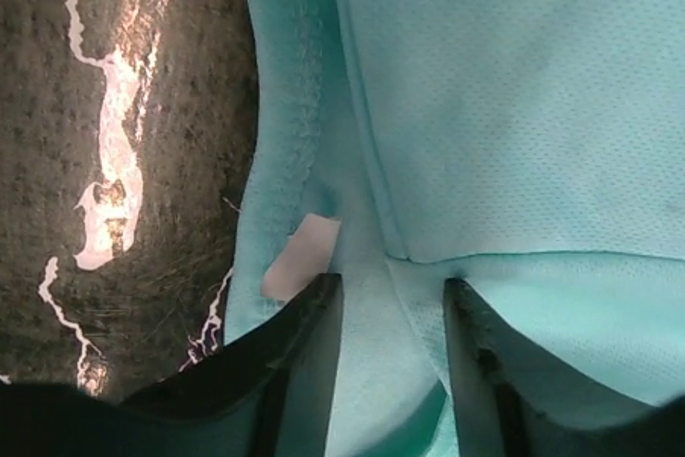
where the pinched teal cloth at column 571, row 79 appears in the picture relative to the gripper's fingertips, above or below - above
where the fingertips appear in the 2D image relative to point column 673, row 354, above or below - above
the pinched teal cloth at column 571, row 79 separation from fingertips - 0.07 meters
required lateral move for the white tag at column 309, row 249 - left
